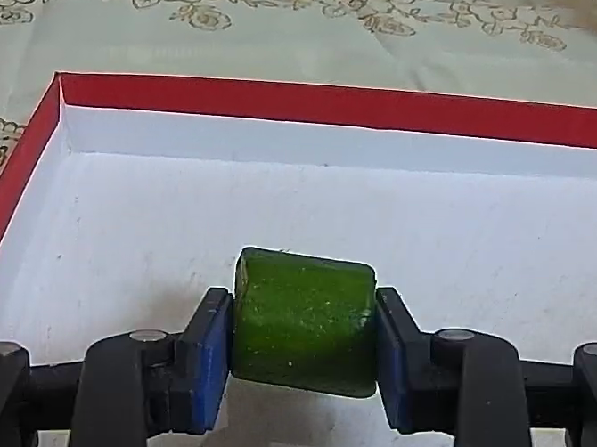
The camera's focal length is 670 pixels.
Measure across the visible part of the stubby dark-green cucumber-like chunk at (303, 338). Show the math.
Actual span ≈ 2.9 cm
Opposite edges: (297, 387), (315, 258)
Span in the image = √((315 − 297)² + (387 − 258)²) = 130 px
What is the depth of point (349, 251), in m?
0.23
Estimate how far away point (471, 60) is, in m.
0.40
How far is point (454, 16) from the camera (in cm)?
46.8
